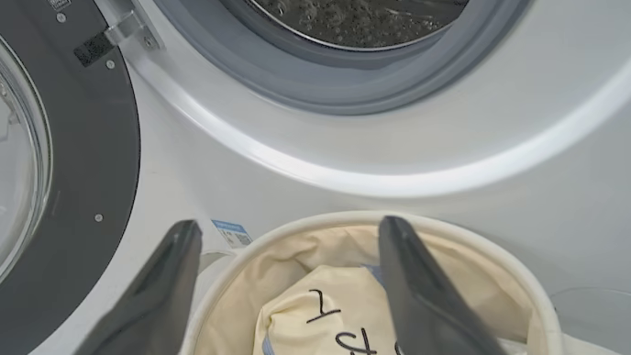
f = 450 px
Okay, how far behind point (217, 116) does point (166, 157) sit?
about 3.8in
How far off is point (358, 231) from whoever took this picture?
about 17.8in
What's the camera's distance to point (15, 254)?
about 15.3in
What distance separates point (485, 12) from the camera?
about 10.9in
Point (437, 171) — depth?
about 15.4in
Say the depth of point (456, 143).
about 14.3in
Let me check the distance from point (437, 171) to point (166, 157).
about 14.1in
